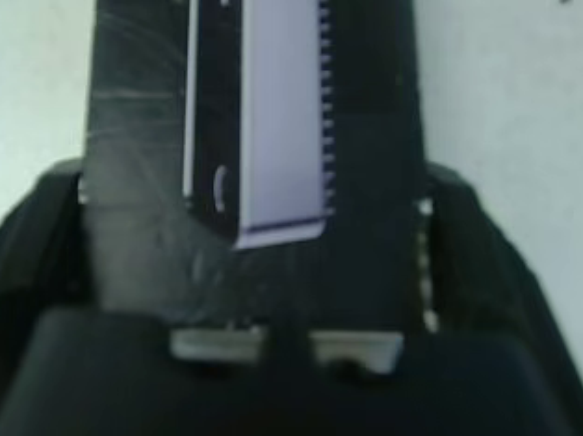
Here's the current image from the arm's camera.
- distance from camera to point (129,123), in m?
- Depth: 0.094 m.
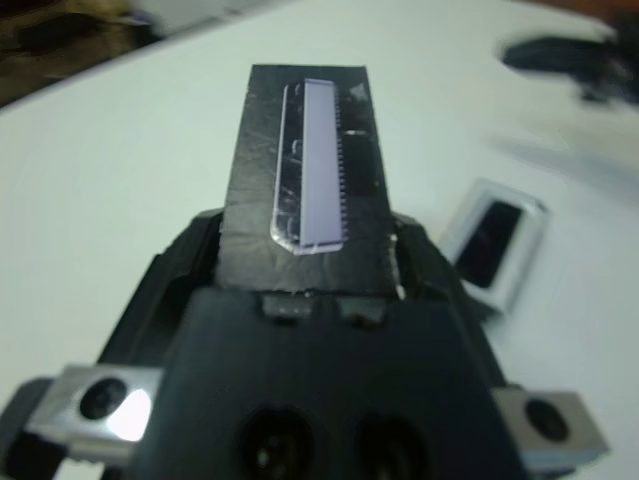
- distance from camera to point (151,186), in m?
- Depth: 0.282 m.
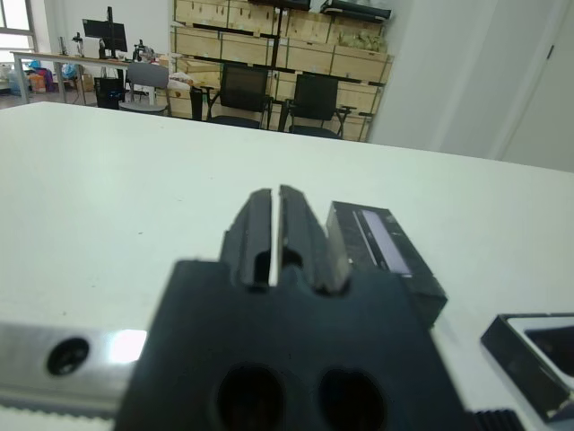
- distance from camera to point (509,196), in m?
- Depth: 0.431 m.
